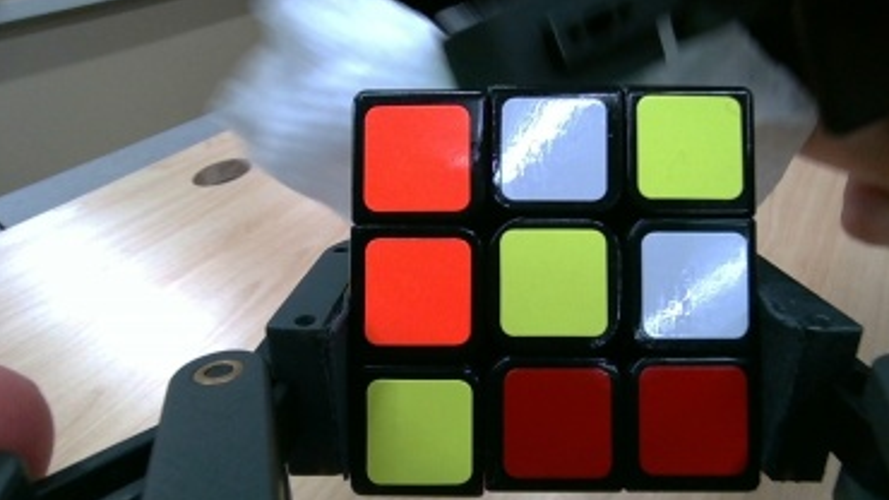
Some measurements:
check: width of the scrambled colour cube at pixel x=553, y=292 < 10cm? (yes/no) yes
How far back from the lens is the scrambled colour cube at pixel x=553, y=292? Close to 0.077m.
